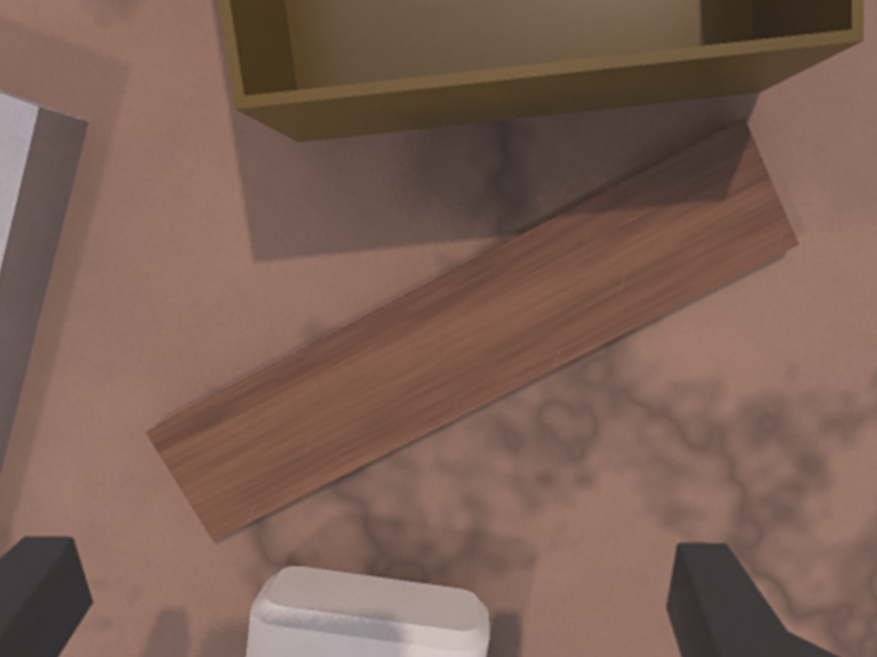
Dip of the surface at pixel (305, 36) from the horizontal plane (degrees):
0 degrees
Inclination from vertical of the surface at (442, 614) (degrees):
0 degrees
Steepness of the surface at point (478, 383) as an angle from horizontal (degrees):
0 degrees
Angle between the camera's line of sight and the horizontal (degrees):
82 degrees
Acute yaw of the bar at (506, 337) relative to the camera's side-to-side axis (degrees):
28 degrees
